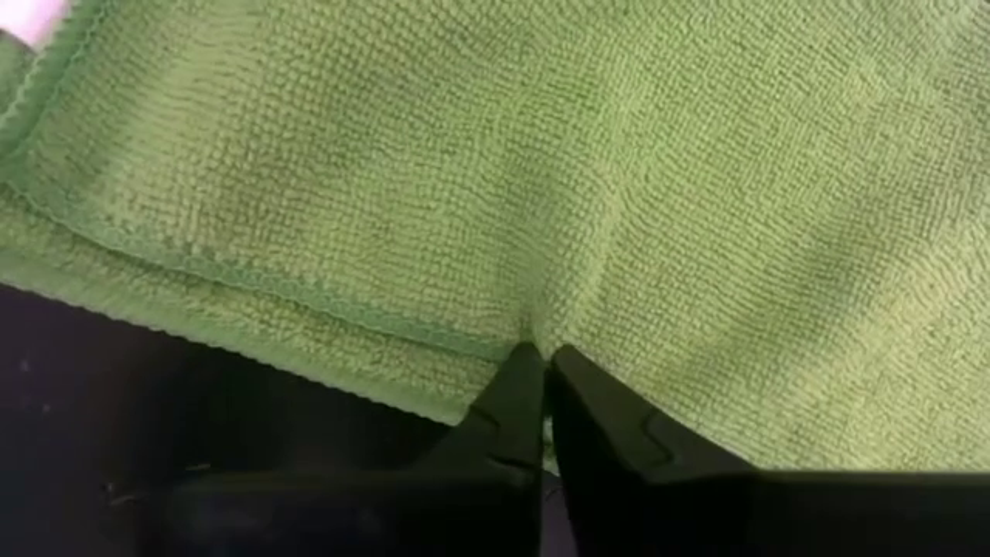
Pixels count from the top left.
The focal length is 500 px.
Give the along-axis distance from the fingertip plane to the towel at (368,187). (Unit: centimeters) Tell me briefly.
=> Roughly 1.0 cm ahead of the tips.
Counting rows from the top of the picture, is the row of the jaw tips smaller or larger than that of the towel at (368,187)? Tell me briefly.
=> The row number is larger for the jaw tips.
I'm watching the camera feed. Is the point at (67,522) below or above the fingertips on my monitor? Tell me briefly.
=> The point at (67,522) appears below the fingertips in the frame.
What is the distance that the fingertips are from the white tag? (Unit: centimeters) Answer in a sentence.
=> The white tag is 11.6 cm away.
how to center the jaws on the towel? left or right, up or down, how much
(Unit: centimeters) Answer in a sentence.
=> That's 3.7 cm left and 3.7 cm up.
